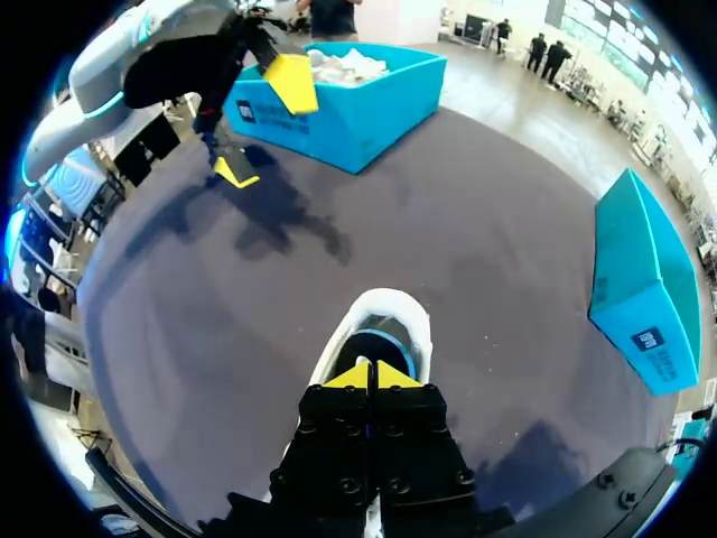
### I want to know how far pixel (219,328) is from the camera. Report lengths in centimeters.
I'd say 23.0 centimeters.

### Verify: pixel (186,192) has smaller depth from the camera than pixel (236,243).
no

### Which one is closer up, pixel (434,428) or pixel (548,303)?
The closer one is pixel (434,428).

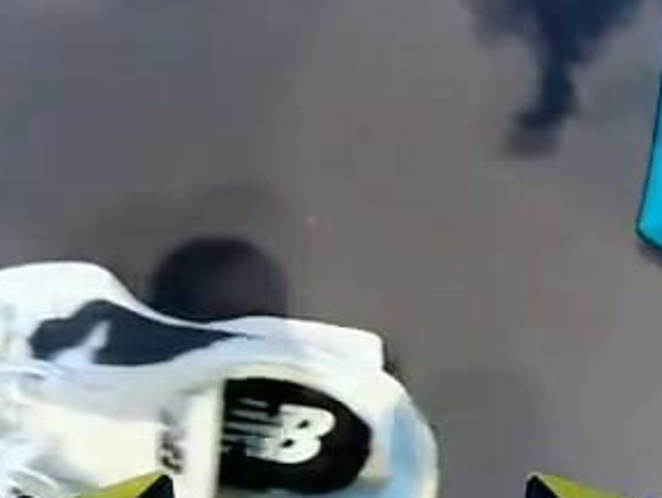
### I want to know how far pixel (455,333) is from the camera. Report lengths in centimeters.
I'd say 27.2 centimeters.

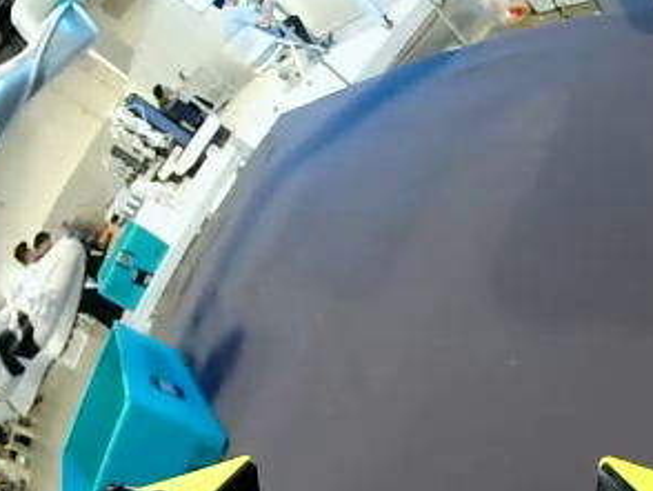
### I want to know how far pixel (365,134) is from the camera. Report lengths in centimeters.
I'd say 73.4 centimeters.

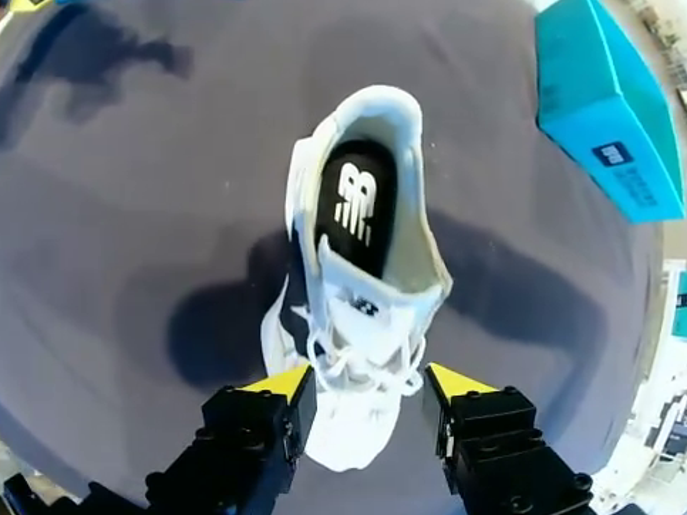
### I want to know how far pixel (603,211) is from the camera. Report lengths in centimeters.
I'd say 36.3 centimeters.

